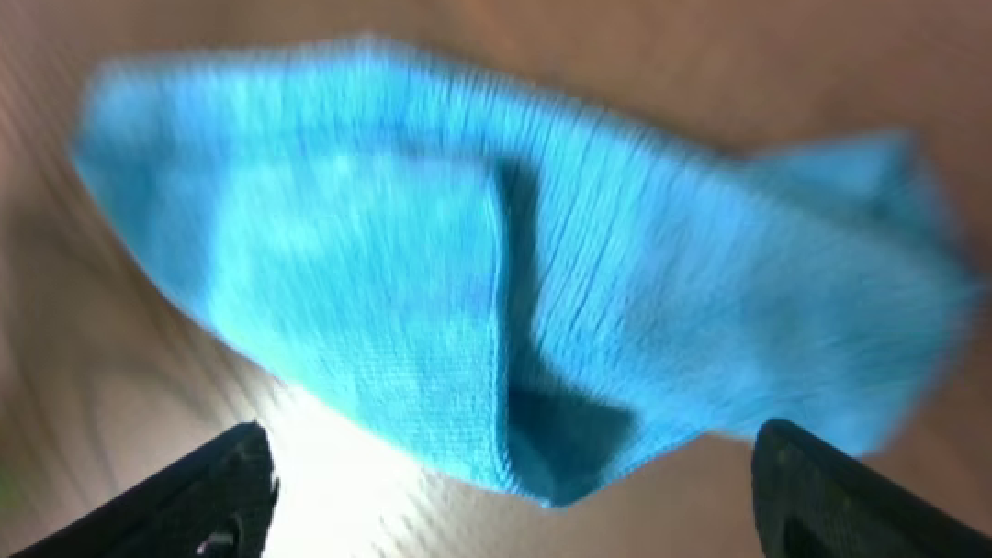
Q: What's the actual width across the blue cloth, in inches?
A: Roughly 5.1in
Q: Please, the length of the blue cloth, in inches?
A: Roughly 12.0in
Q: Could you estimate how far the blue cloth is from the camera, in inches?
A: Roughly 7.4in
